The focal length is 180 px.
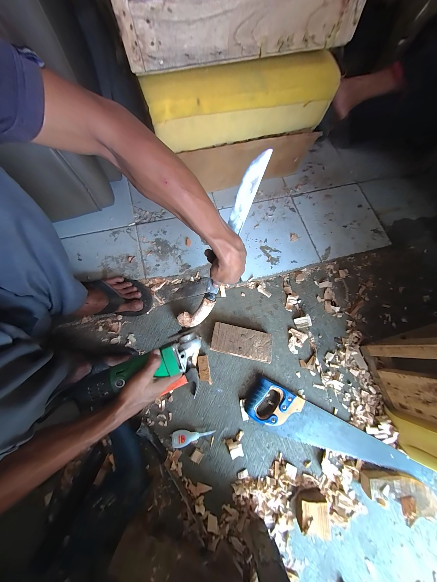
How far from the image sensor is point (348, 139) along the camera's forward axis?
2.497 ft

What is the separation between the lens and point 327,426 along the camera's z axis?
48.8 centimetres

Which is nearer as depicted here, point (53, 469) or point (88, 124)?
point (88, 124)

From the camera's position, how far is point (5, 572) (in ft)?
1.200

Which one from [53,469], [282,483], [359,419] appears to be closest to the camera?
[53,469]

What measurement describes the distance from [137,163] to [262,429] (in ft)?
2.077

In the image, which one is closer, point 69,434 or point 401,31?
point 69,434

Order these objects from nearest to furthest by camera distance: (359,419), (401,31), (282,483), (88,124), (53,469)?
(88,124) → (53,469) → (282,483) → (359,419) → (401,31)

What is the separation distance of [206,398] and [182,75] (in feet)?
2.508

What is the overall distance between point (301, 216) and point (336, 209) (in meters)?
0.142

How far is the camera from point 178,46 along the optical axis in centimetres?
35.4

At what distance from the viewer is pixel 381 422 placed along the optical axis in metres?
0.492

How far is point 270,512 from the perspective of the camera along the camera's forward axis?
1.424 ft

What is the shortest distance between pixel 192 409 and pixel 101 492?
0.232 m

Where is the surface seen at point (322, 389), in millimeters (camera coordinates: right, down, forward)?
(295, 282, 525)

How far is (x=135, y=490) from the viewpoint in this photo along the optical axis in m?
0.390

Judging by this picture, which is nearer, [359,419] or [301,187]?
[359,419]

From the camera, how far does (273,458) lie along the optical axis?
1.545 feet

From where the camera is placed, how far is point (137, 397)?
0.331 meters

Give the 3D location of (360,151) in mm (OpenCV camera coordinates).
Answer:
(590, -582, 766)

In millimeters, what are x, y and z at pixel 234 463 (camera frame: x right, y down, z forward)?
(39, 431, 461)

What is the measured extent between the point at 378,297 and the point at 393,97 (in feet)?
2.156

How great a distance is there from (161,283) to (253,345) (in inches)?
13.39
